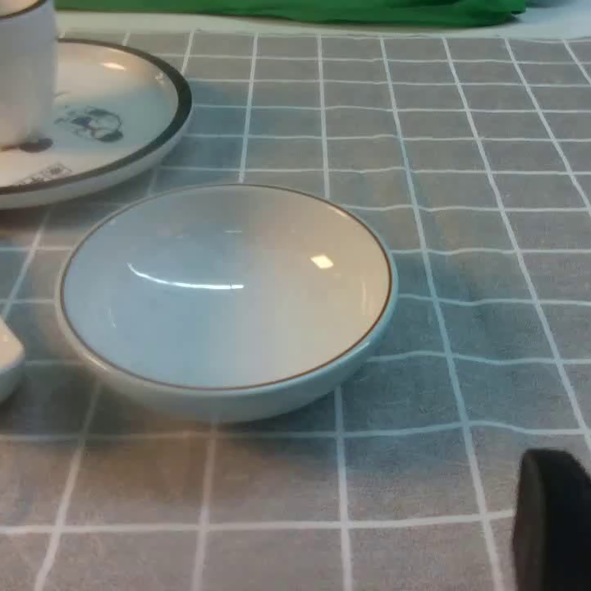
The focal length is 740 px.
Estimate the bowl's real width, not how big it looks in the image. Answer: 0.126 m.
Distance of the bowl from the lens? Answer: 0.324 m.
